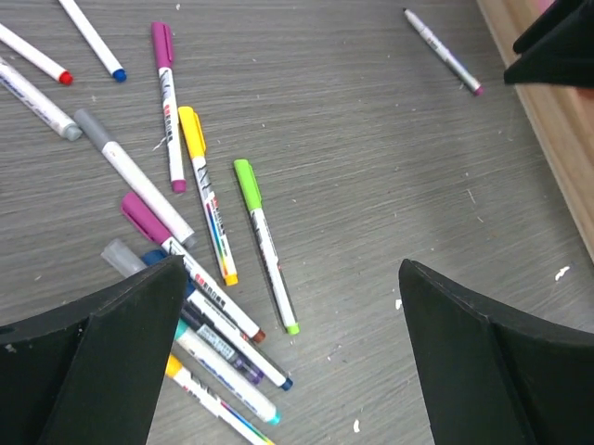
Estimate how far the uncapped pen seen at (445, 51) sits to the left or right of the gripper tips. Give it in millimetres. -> 171 millimetres right.
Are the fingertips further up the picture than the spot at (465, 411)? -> Yes.
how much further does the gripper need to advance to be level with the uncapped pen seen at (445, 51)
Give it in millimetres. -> 338 millimetres.
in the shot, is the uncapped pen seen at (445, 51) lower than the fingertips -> No.
